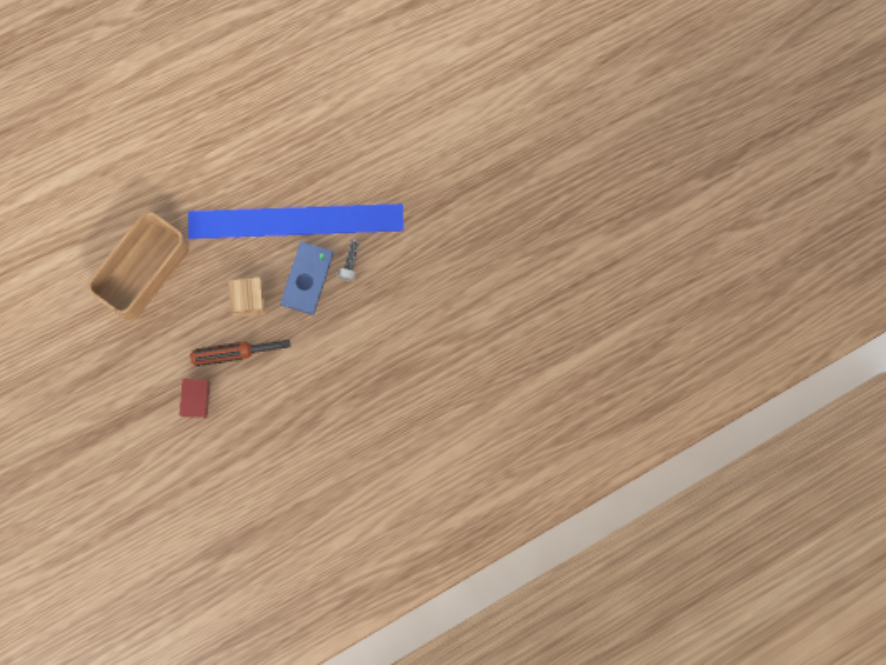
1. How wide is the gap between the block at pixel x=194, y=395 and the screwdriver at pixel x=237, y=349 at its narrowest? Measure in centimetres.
1.4 cm
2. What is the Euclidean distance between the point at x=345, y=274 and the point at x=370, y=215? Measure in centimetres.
7.3 cm
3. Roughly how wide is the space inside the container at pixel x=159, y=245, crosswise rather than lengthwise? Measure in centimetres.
4.6 cm
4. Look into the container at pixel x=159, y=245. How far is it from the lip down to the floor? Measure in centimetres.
3.4 cm
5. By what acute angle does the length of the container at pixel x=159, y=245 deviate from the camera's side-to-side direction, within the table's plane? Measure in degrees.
55°
